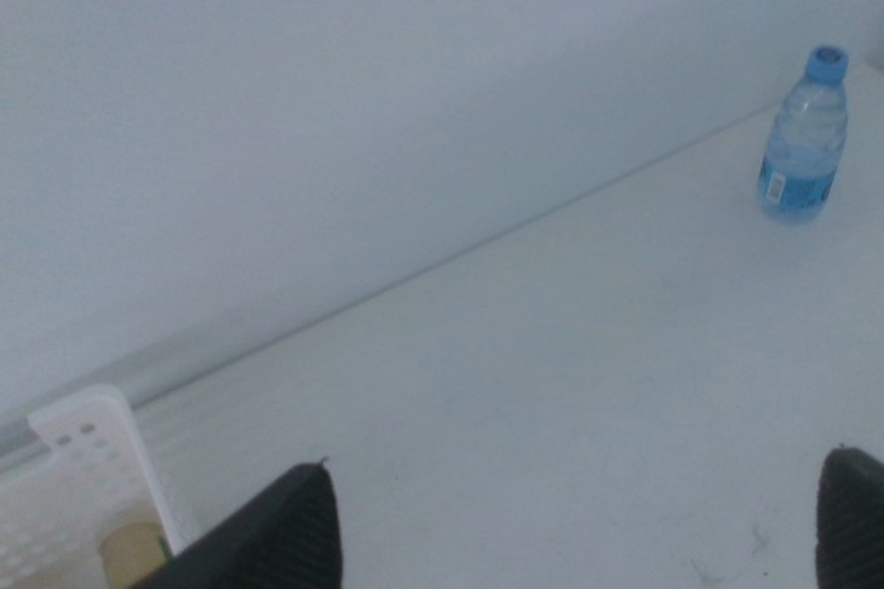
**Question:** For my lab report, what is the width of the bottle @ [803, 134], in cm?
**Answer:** 6.4 centimetres

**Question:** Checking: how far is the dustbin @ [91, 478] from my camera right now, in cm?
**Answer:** 52.8 centimetres

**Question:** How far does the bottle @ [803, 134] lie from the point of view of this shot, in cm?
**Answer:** 67.4 centimetres

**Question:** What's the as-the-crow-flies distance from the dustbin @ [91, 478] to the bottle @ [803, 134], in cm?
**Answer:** 60.2 centimetres

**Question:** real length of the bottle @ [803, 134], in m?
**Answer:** 0.154 metres

